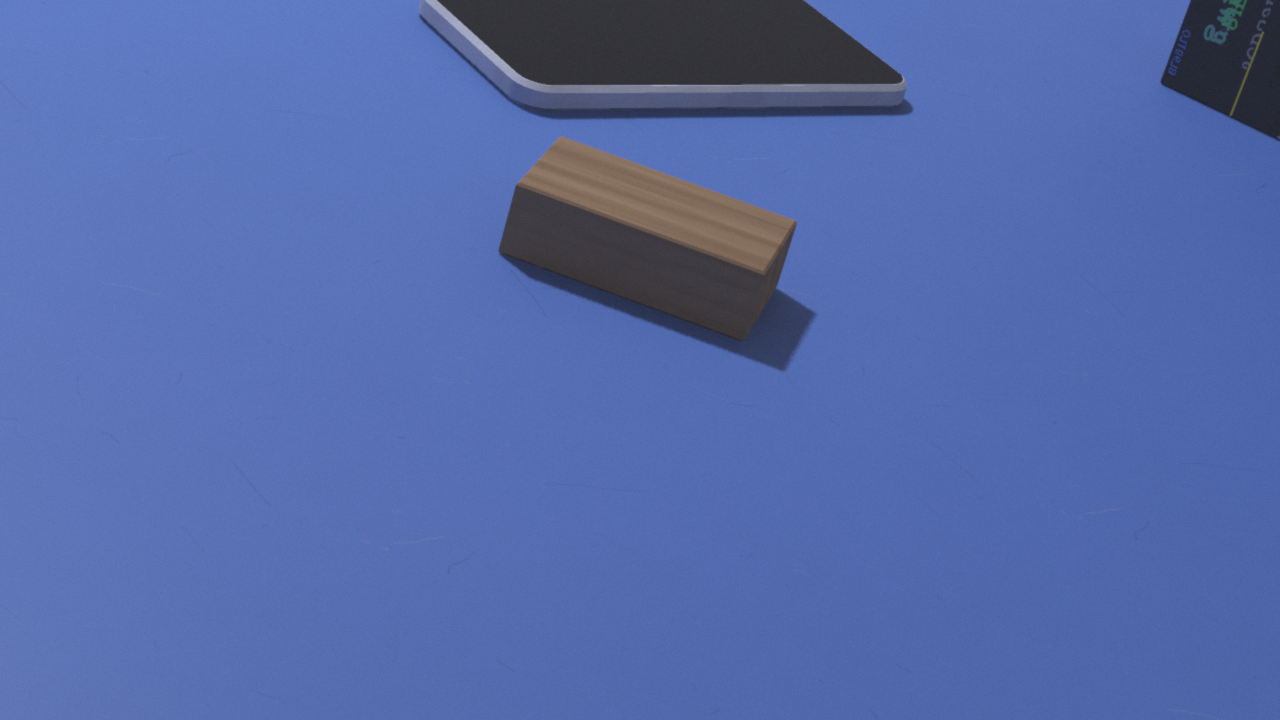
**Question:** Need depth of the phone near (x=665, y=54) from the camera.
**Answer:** 87.1 centimetres

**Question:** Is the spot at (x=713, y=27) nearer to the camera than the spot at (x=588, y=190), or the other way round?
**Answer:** the spot at (x=588, y=190)

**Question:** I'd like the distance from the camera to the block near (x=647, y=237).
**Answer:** 72.6 centimetres

